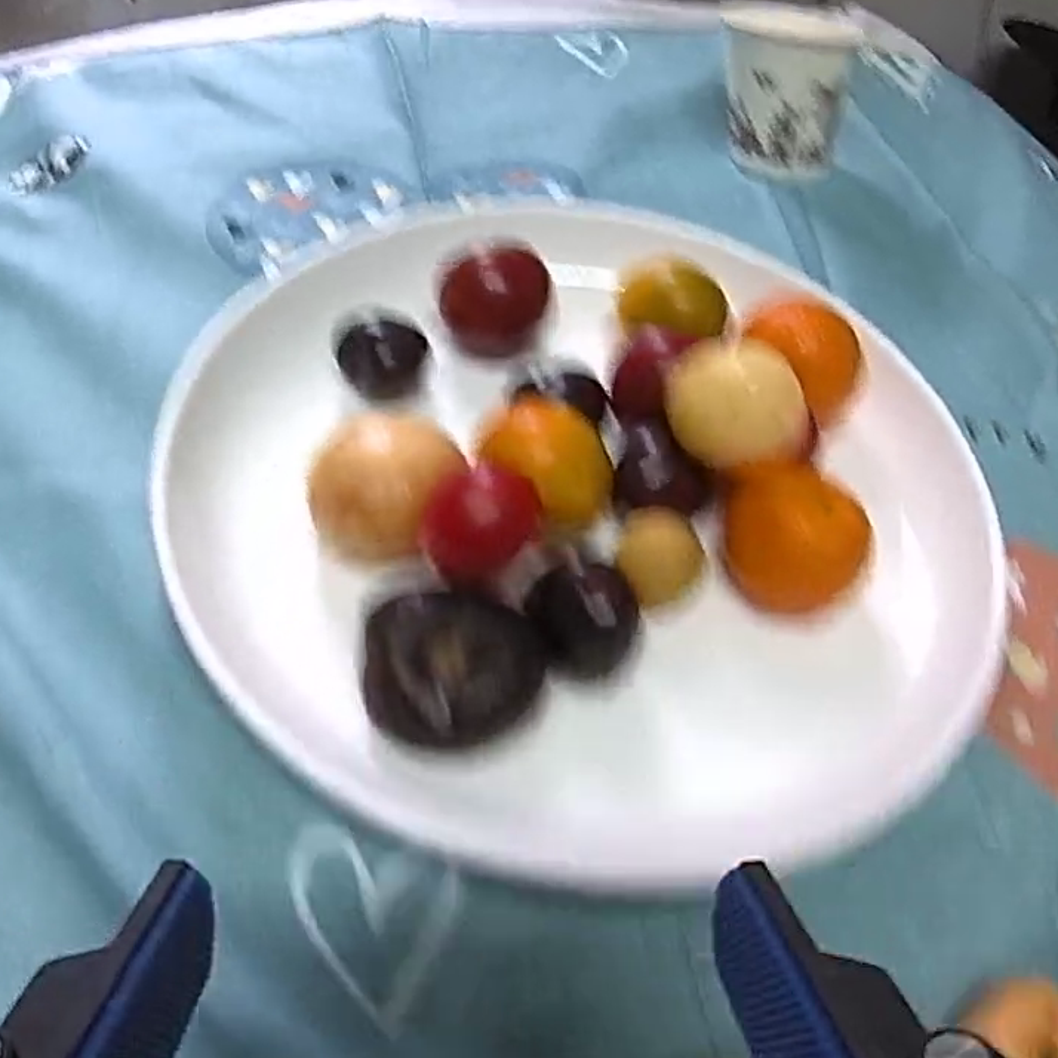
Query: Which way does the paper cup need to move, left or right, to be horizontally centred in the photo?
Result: left
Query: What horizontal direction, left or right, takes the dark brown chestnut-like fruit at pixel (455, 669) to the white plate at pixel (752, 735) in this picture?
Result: right
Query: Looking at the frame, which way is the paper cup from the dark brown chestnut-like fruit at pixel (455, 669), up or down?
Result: up
